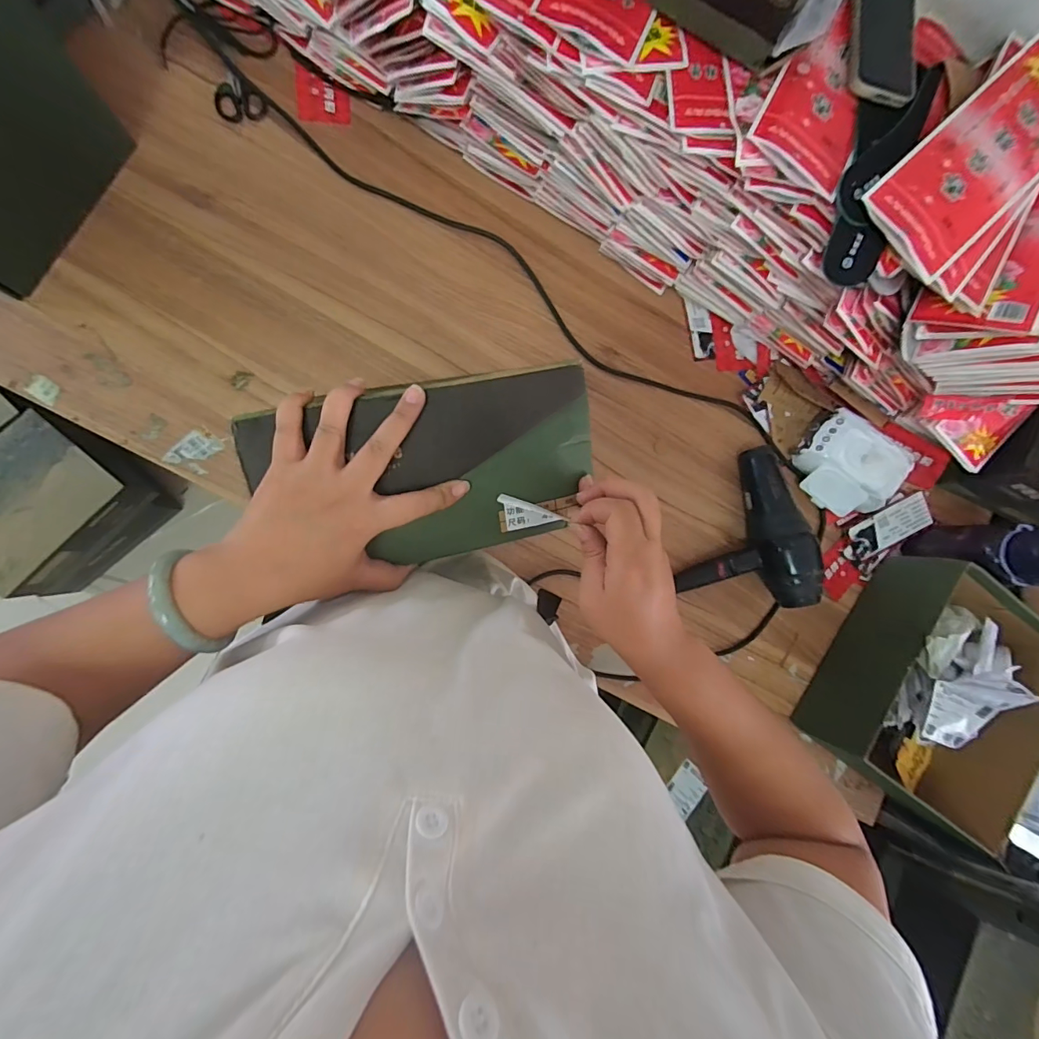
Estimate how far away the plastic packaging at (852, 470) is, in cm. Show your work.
Opposite edges: (807, 439), (891, 499)
Actual size ≈ 15.8 cm
Size in the image = √((891 - 807)² + (499 - 439)²) = 103 px
Focal length ≈ 450 px
Distance = focal length · actual size / size in the image = 450 · 15.8 / 103 = 69.0 cm
